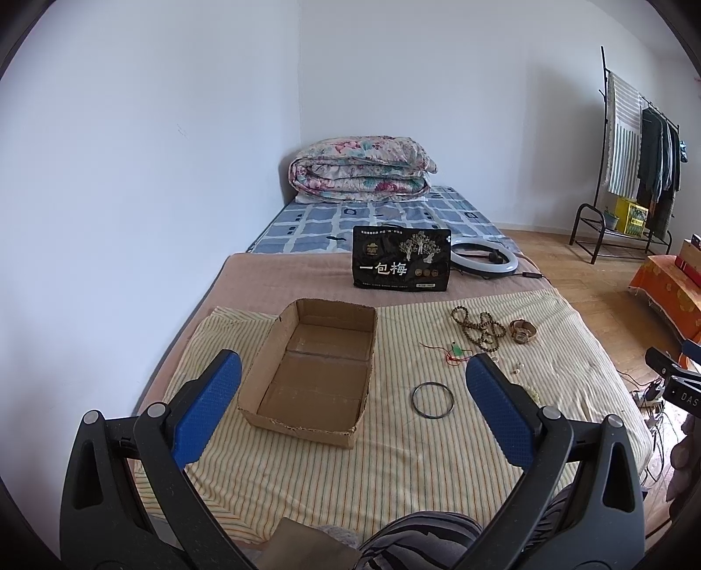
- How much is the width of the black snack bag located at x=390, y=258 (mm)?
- Maybe 148 mm.
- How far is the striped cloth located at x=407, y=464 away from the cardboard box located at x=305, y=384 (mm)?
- Looks like 206 mm.
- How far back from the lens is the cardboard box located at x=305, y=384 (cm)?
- Approximately 41 cm.
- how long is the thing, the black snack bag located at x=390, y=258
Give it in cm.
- Around 23 cm long.
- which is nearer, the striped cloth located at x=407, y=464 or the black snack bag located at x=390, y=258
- It's the striped cloth.
